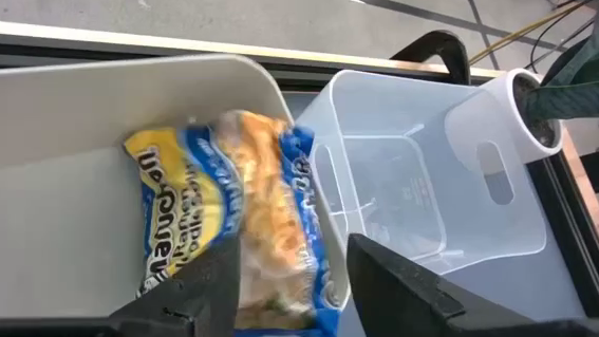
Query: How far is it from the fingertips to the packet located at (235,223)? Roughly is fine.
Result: 0.05 m
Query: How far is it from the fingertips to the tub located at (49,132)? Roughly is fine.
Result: 0.14 m
